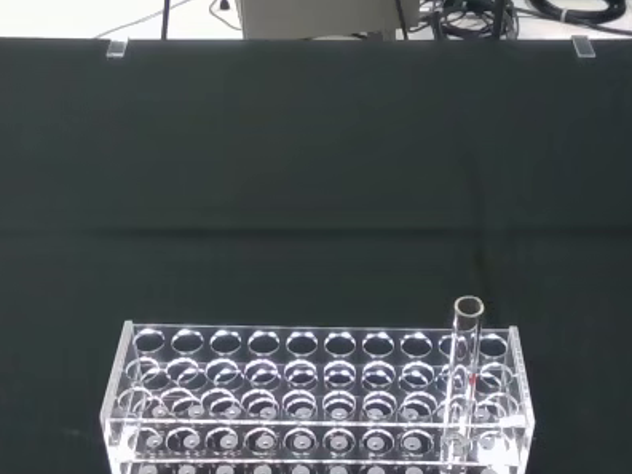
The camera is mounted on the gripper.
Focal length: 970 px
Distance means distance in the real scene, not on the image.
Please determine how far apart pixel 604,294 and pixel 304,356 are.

Looks like 10.3 inches.

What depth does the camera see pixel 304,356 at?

Depth: 25.6 inches.

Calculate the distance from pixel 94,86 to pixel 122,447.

I get 19.9 inches.

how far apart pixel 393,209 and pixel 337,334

That's roughly 8.3 inches.

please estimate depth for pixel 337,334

Somewhere near 26.1 inches.

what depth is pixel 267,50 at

About 42.0 inches from the camera.

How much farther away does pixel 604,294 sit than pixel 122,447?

Estimated 6.6 inches.

